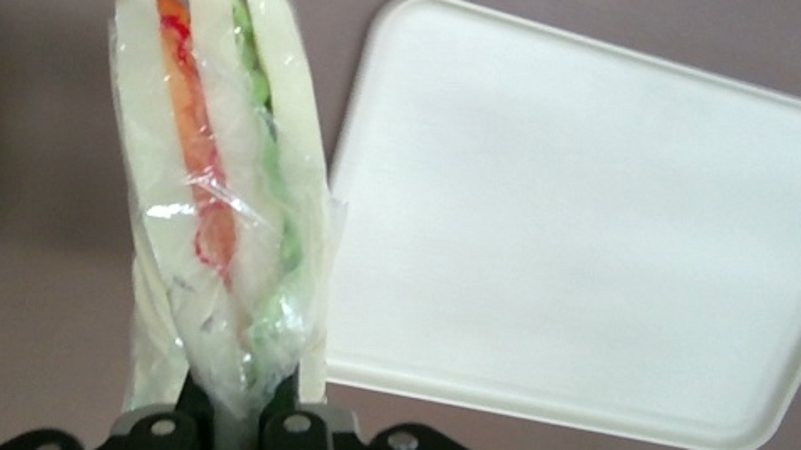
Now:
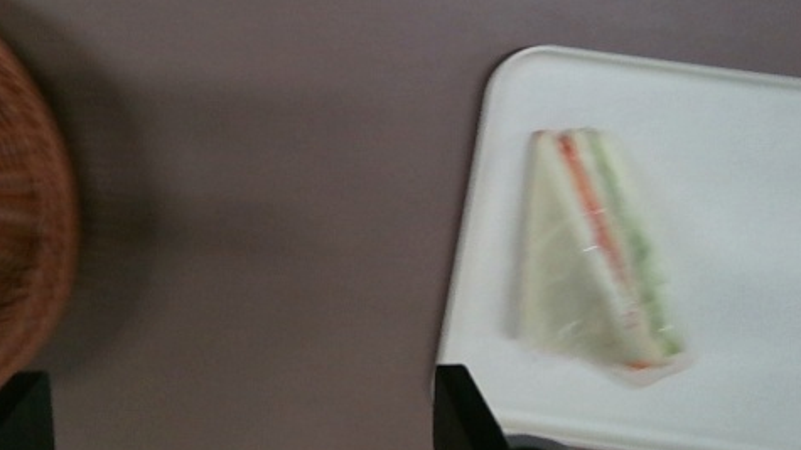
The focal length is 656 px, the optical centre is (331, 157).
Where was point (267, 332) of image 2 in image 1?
[115, 267]
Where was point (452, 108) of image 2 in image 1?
[335, 48]
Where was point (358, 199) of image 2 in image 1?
hidden
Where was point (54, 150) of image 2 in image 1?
out of view
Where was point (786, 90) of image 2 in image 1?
[653, 69]
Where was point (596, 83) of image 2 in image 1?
[480, 39]
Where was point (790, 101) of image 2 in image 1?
[654, 81]
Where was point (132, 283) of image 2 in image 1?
out of view
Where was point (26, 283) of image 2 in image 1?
out of view
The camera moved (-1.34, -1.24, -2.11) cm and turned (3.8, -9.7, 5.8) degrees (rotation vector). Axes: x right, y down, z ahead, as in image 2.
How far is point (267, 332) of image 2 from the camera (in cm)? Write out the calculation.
In image 1: (115, 267)
Lens distortion: small
Without the rotation = (115, 267) rotated by (-3.8, 9.7, -5.8) degrees = (244, 323)
Disparity in x = 244 − 267 = -23 px
Pixels from centre = 244 − 331 = -87 px
Depth = (focal length × move right − pixels from centre × move ahead) ÷ disparity = (656 × (-1.34) − (-87) × (-2.11)) ÷ (-23) = (-879.04 − 183.57) ÷ (-23) = -1062.61 ÷ (-23) = 46.2 cm
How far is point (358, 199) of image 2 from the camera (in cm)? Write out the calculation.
In image 1: hidden, so can't triangulate
Estimated depth ≈ 43.4 cm
